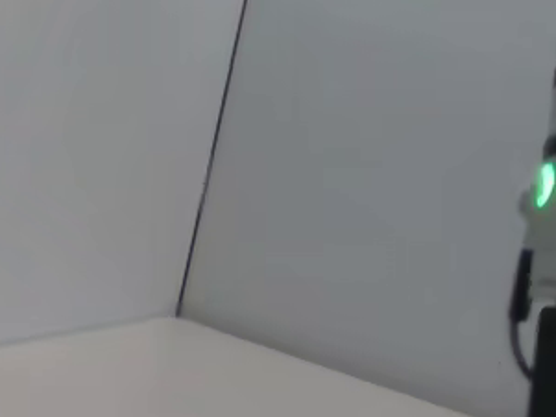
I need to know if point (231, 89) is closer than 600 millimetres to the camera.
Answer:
no
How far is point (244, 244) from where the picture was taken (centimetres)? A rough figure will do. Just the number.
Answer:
105
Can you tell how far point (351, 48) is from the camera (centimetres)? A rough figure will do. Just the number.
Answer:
102
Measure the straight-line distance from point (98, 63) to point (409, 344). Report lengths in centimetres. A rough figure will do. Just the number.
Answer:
38
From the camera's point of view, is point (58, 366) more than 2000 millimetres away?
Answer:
no
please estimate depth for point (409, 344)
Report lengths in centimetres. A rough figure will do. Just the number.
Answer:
102
